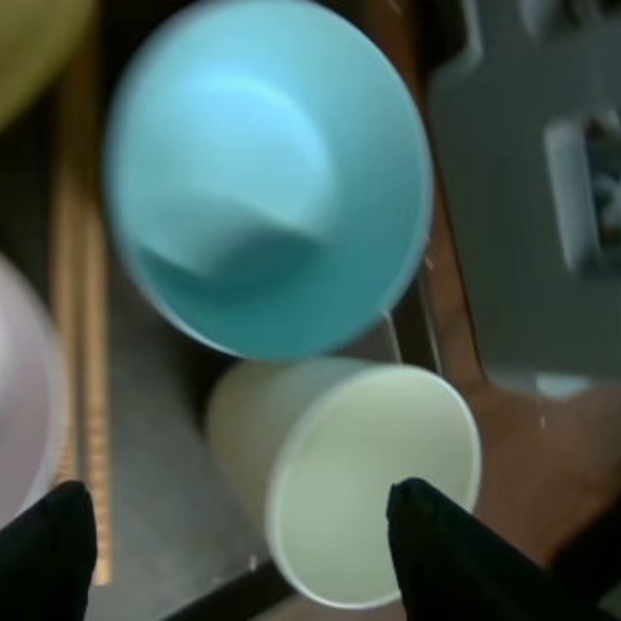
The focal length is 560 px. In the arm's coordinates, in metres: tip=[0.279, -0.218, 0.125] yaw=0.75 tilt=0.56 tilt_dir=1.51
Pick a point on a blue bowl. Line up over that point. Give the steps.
Blue bowl: at (269, 175)
Going straight down, the gripper lands at: (92, 373)
Gap right in the image ≈ 0.071 m
Gap up in the image ≈ 0.079 m
Image right, in the arm's axes = (cos(yaw), sin(yaw)) = (cos(0.75), sin(0.75)) = (0.732, 0.682)
Image up, in the arm's axes = (-sin(yaw), cos(yaw)) = (-0.682, 0.732)
Move = gap right × image right + gap up × image up = 0.071 × (0.732, 0.682) + 0.079 × (-0.682, 0.732) = (-0.002, 0.106) m
Target = tip + move = (0.279, -0.218) + (-0.002, 0.106) = (0.277, -0.112) m
Length of the move = √((-0.002)² + 0.106²) = 0.106 m
Lined up before the move (within 0.02 m)? 0.106 ≥ 0.02, so no
